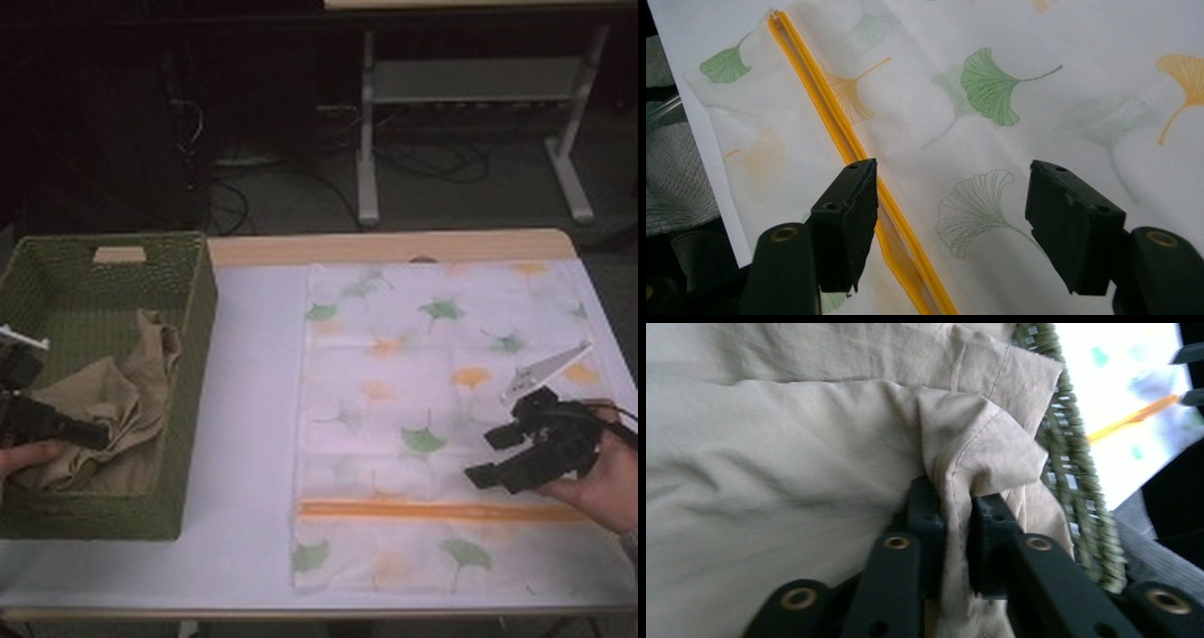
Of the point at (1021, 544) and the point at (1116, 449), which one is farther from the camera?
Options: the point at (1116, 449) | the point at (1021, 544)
the point at (1116, 449)
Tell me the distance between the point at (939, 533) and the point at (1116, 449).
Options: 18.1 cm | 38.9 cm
38.9 cm
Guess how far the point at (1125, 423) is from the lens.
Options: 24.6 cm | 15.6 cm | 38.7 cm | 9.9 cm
38.7 cm
